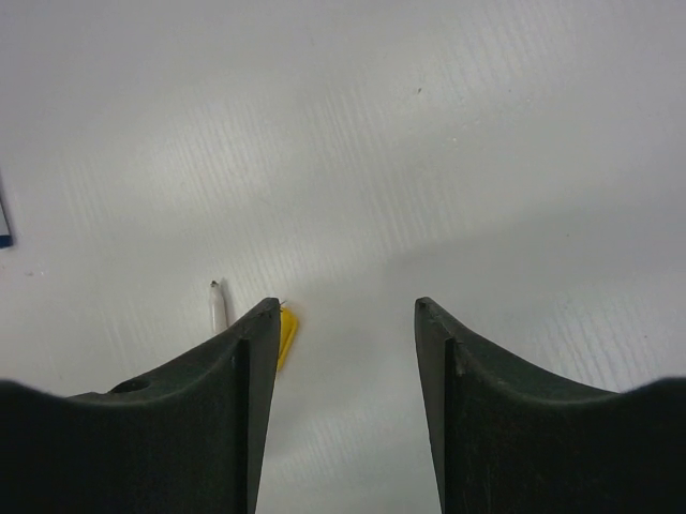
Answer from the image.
Q: Say the depth of point [133, 81]. Give it in mm.
A: around 241 mm
Q: Say the depth of point [268, 365]. Give it in mm.
A: around 124 mm
Q: Say the depth of point [584, 145]. Give it in mm.
A: around 183 mm
Q: Say the depth of point [479, 453]. Give it in mm.
A: around 74 mm
Q: Say the depth of point [302, 195]. Give it in mm.
A: around 219 mm
